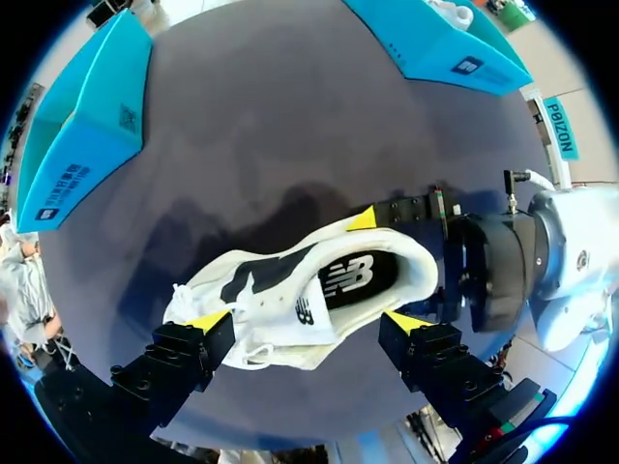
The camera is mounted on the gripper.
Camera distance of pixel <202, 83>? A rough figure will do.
~200 mm
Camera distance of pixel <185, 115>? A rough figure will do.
~203 mm
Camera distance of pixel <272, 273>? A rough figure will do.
~161 mm
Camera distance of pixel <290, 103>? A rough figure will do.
~215 mm
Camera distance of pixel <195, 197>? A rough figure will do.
~216 mm
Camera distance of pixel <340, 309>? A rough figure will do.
~187 mm
